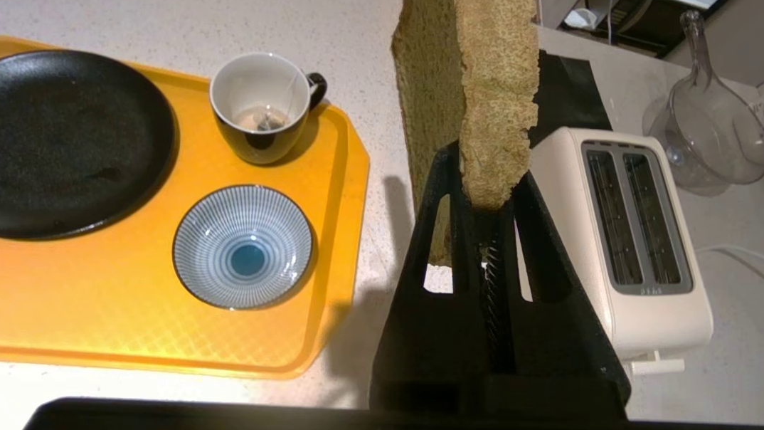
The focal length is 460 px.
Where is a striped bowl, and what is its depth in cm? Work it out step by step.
Pixel: (242, 238)
Edge pixels: (242, 185), (242, 308)
Apparent size = 308 - 185 = 123 px
True size ≈ 10.9 cm
Distance = focal length × true size / apparent size = 460 × 10.9 / 123 = 40.8 cm
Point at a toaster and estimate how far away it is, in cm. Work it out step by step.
Pixel: (599, 168)
Edge pixels: (582, 129), (681, 350)
Apparent size = √((681 - 582)² + (350 - 129)²) = 242 px
True size ≈ 20.7 cm
Distance = focal length × true size / apparent size = 460 × 20.7 / 242 = 39.3 cm
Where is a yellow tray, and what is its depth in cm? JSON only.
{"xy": [84, 302], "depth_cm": 38.6}
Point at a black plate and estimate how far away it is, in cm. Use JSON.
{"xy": [75, 117], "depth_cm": 43.8}
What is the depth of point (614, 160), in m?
0.432
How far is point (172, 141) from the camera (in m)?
0.451
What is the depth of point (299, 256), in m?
0.422
